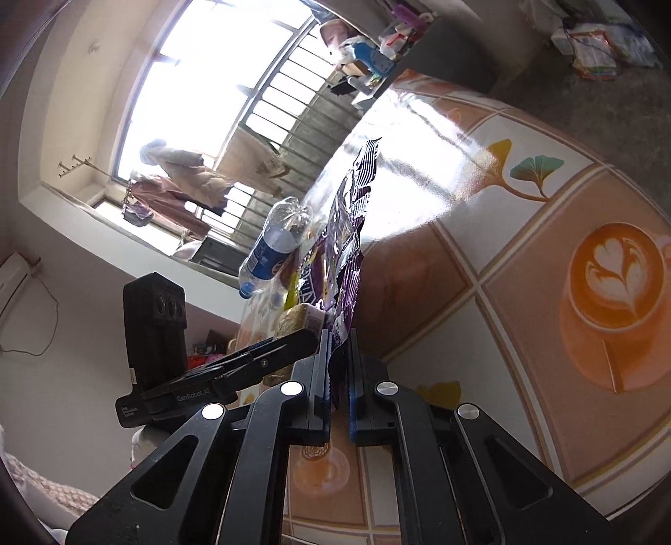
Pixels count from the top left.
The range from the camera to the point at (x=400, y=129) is 27 centimeters.
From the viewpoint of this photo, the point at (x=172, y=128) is 184 centimeters away.
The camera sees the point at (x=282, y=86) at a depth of 178 centimeters.
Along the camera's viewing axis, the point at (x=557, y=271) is 8 centimeters out.
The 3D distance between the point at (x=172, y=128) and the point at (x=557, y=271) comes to 290 centimeters.
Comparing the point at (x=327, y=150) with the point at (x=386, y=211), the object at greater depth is the point at (x=327, y=150).
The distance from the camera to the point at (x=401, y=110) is 29 centimeters.
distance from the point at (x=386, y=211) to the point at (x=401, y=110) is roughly 18 centimeters
